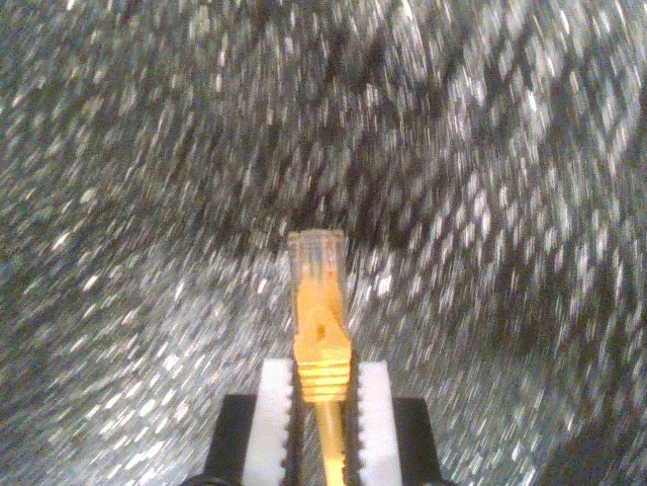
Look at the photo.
Query: Please tell me the depth of the point at x=88, y=376 as seen from the camera.
(A) 23 cm (B) 47 cm (C) 97 cm (D) 200 cm
Result: A
Query: Quick one: depth of the black bubble-wrap mat seen at x=122, y=152?
(A) 13 cm (B) 20 cm
Result: B
Query: Camera distance of the point at x=414, y=290?
(A) 46 cm (B) 6 cm (C) 12 cm (D) 23 cm
Result: D
Query: Is the point at x=434, y=259 more distant from the camera than 10 cm?
(A) No (B) Yes
Result: B
